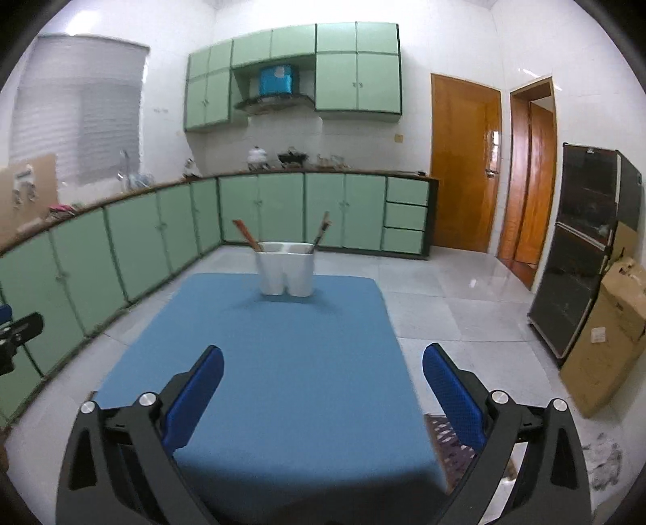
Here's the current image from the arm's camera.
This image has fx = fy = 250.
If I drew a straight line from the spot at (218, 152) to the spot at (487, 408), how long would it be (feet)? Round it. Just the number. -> 11
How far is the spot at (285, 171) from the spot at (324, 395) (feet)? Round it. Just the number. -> 7
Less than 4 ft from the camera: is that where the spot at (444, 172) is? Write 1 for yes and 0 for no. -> 0
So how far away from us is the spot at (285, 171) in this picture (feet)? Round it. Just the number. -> 7
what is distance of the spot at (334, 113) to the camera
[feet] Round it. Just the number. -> 6
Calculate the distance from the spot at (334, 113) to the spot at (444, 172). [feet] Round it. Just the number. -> 4
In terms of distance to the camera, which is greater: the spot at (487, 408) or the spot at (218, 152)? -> spot at (218, 152)
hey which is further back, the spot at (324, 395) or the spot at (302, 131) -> spot at (302, 131)
